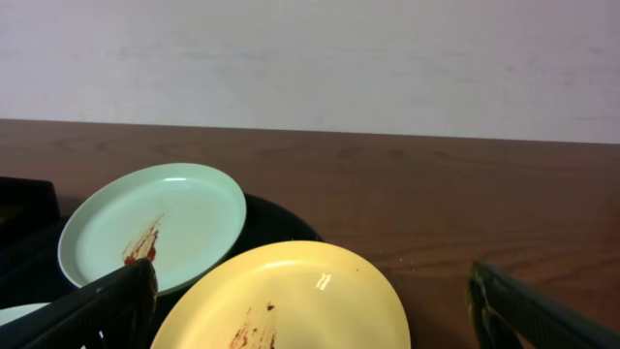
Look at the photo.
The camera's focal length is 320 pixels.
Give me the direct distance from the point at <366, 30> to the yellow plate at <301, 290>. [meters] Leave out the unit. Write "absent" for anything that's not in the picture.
0.428
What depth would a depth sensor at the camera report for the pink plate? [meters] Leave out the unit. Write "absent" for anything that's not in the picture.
absent
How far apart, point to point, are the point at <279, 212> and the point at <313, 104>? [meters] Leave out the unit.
0.279
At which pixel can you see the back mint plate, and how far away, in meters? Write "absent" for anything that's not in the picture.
<154, 223>, 0.337 m
